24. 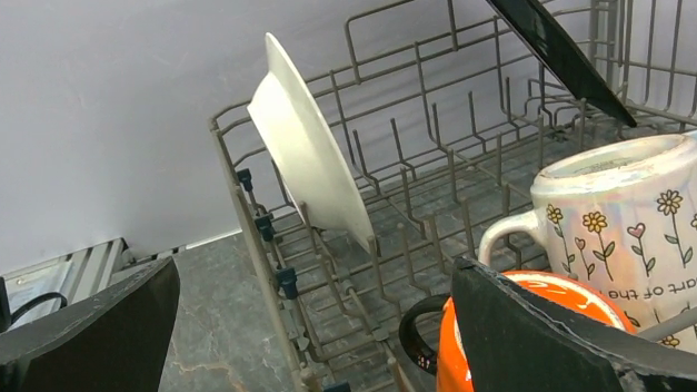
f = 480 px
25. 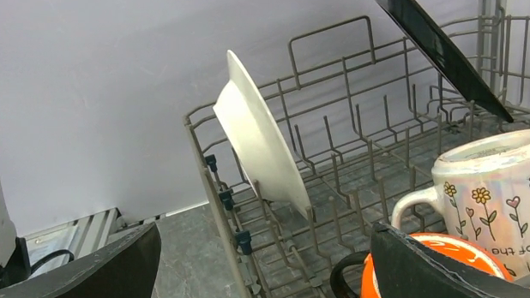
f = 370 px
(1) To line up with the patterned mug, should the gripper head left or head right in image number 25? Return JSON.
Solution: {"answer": "right"}
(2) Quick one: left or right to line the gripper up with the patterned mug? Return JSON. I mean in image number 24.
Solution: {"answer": "right"}
